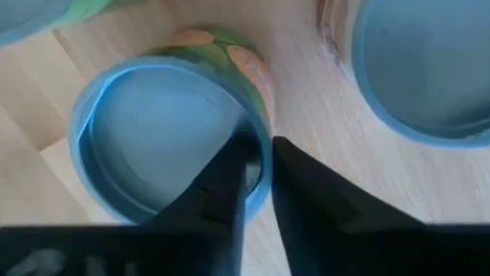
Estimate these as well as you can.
1. How far do the fingertips need to slide left or right to match up with the can at <163, 108>? (Unit: mm)
Something like 28 mm left.
